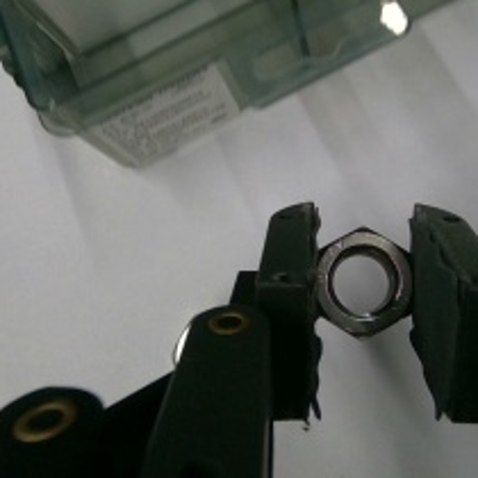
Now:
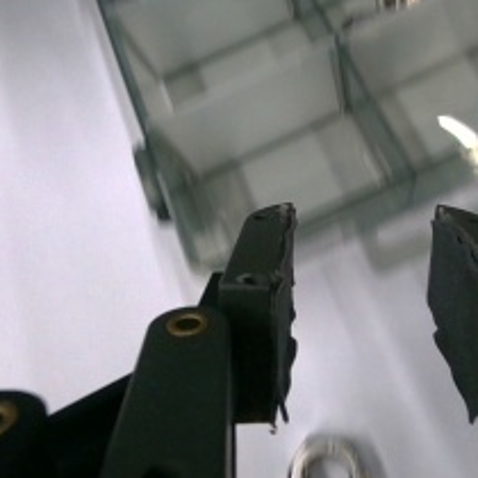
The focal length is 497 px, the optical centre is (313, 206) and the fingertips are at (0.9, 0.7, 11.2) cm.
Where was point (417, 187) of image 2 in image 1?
[301, 20]
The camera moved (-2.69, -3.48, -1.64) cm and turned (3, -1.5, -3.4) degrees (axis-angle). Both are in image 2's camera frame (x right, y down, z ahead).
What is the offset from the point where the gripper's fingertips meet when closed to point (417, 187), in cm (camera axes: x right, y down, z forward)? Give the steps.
Same point in image 1: (301, 20)
Lens distortion: small
Corrected for the turn = (301, 20) rotated by (-3, 1.5, 3.4) degrees = (324, 49)
Disparity in y = 49 - 187 = -138 px
Pixels from centre = 49 - 206 = -157 px
Depth = (focal length * move down - pixels from centre * move ahead) / disparity = (497 * (-3.48) - (-157) * (-1.64)) / (-138) = (-1729.56 - 257.48) / (-138) = -1987.04 / (-138) = 14.4 cm
Right of the camera = (x - centre x) * depth / focal length = (417 - 313) * 14.4 / 497 = 3.0 cm
Down from the camera = (y - centre y) * depth / focal length = (187 - 206) * 14.4 / 497 = -0.6 cm
Offset = (right, down, depth) - fingertips = (3.0, -0.6, 14.4) - (0.9, 0.7, 11.2) = (2.1, -1.3, 3.2) cm
Between the fingers? no
